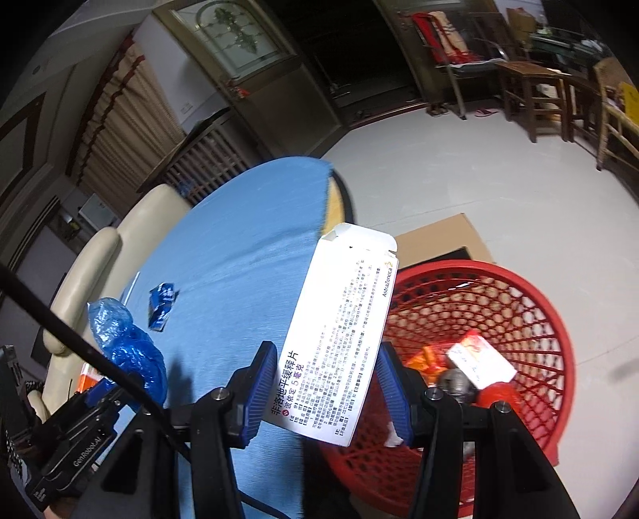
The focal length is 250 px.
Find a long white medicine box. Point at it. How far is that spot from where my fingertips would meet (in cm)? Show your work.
Where the fingertips would meet: at (325, 349), depth ≈ 12.9 cm
Long white medicine box: at (344, 327), depth ≈ 11.3 cm
Forward = object depth − fingertip depth = 11.3 − 12.9 = -1.6 cm
Right of the fingertips ≈ 0.8 cm
Down from the fingertips ≈ -1.5 cm
Distance = √(forward² + right² + down²) = √((-1.6)² + 0.8² + (-1.5)²) = 2.3 cm
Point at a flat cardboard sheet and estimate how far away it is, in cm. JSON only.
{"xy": [439, 240], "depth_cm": 39.5}
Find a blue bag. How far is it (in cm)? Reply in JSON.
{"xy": [128, 347], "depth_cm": 16.8}
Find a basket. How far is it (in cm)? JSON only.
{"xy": [531, 319], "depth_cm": 17.0}
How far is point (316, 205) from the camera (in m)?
0.315
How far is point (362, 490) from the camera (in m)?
0.141
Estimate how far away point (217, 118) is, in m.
1.615
